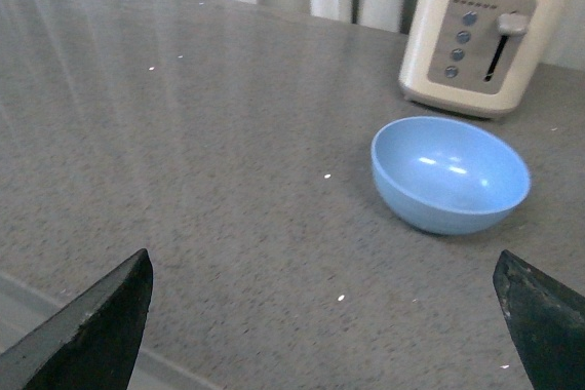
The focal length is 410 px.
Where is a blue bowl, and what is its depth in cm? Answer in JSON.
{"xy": [449, 177], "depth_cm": 40.8}
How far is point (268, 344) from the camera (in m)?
0.280
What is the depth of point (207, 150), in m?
0.450
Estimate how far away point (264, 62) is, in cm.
63.6
